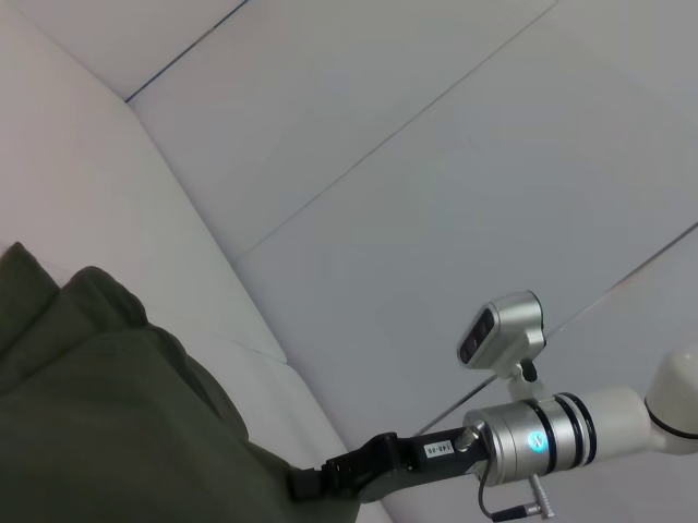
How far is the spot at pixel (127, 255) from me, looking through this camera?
26.8 in
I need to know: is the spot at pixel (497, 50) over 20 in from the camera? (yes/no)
yes
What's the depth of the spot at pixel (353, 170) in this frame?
41.8 in
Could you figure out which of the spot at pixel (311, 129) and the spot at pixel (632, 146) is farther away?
the spot at pixel (311, 129)
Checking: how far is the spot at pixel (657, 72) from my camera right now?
37.4 in
